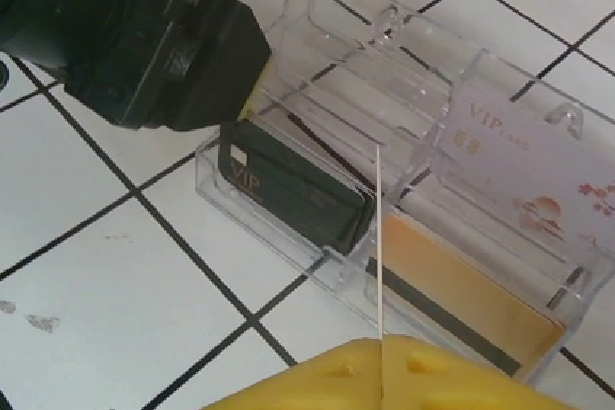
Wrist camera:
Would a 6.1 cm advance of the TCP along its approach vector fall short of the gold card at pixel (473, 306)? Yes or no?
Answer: yes
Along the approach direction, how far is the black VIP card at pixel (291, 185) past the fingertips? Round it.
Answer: approx. 17 cm
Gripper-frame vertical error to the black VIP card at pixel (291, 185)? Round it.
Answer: down: 6 cm
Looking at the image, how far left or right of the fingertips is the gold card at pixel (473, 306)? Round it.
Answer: right: 5 cm
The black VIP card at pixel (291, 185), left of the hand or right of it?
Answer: left
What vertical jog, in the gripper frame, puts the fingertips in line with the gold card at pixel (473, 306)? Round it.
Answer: down: 11 cm
